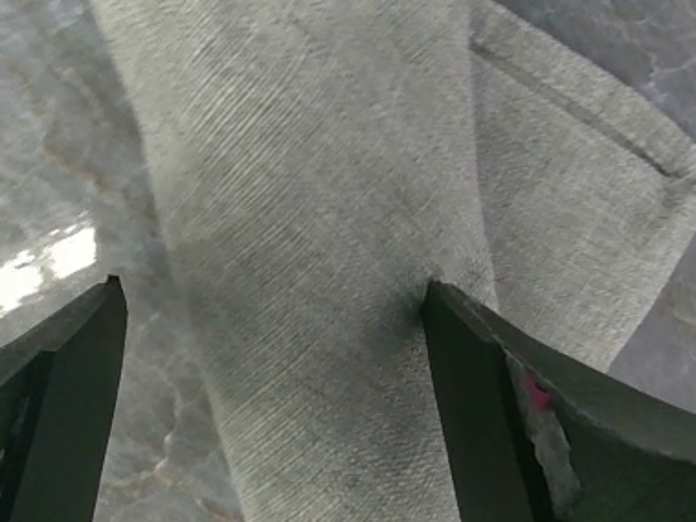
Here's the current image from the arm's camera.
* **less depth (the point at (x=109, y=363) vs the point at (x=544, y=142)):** The point at (x=109, y=363)
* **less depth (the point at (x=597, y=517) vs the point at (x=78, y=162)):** The point at (x=597, y=517)
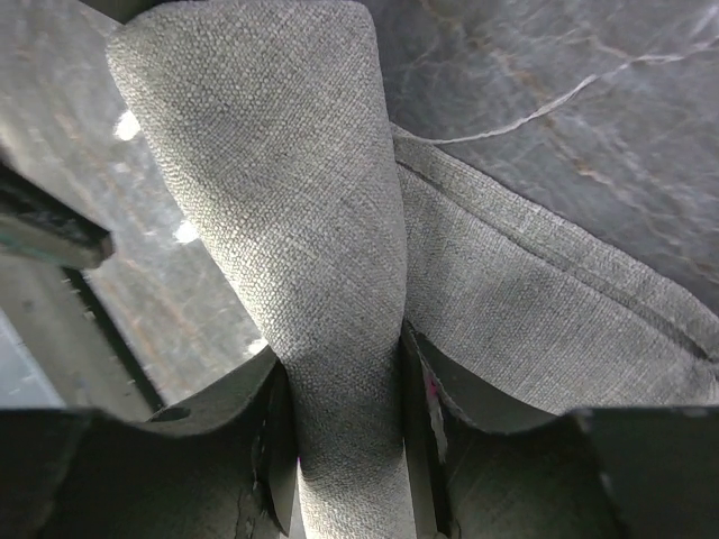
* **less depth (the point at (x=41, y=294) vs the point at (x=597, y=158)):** The point at (x=597, y=158)
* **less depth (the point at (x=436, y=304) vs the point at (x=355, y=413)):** The point at (x=355, y=413)
